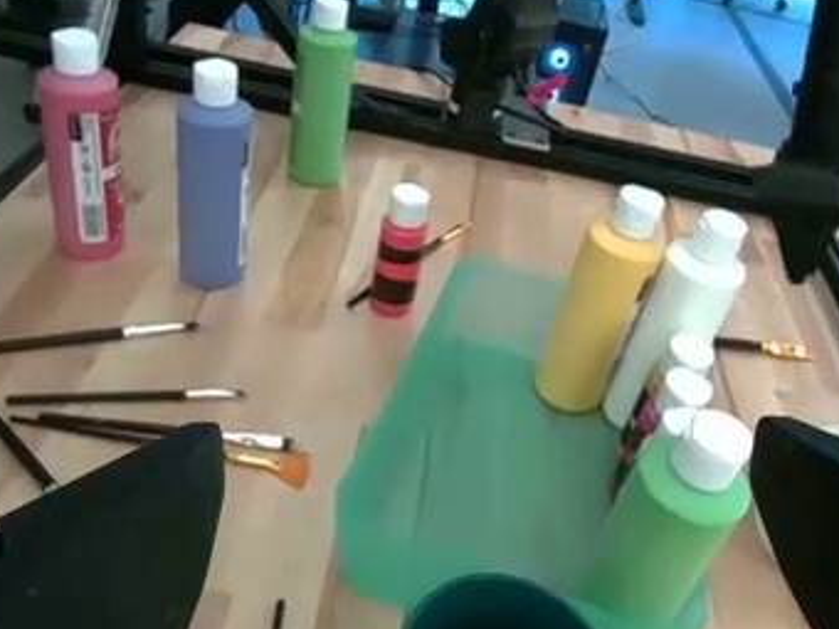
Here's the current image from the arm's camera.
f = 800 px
Which direction, left or right as seen by the camera, moves the paintbrush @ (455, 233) horizontally farther from the yellow bottle @ (620, 247)? -> Left
Exchanging the paintbrush with the yellow bottle @ (620, 247), does the paintbrush travel toward the image's left or right side? -> Right
Which of the pink paint bottle @ (77, 85) or the yellow bottle @ (620, 247) leaves more empty space between itself and the top of the image? -> The yellow bottle
In a depth image where larger numbers mean farther from the camera, which would have the larger value, the paintbrush or the yellow bottle @ (620, 247)? -> The paintbrush
